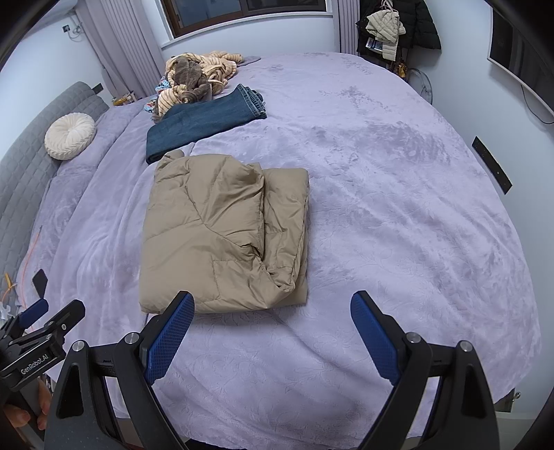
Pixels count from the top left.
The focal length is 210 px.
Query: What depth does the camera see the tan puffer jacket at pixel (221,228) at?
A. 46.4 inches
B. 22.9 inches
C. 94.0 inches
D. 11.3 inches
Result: D. 11.3 inches
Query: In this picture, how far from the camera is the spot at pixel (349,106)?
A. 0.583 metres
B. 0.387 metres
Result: A. 0.583 metres
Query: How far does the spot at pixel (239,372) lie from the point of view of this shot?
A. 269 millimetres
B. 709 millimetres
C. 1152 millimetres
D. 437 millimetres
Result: A. 269 millimetres
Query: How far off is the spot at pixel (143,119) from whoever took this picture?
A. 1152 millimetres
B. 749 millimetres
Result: B. 749 millimetres
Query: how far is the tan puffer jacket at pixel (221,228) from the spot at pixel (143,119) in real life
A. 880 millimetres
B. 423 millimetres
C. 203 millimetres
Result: A. 880 millimetres
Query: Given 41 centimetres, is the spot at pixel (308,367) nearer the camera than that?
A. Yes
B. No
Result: A. Yes
